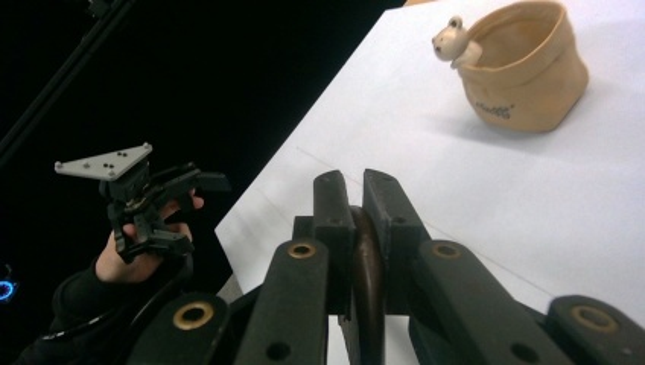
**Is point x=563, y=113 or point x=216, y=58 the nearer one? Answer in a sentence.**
Between point x=216, y=58 and point x=563, y=113, the nearer to the camera turns out to be point x=563, y=113.

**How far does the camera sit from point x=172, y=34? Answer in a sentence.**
The camera depth at point x=172, y=34 is 39.8 inches.

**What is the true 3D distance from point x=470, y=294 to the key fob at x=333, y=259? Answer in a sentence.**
I can't spot any key fob.

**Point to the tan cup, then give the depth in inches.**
x=525, y=72, 8.8 inches

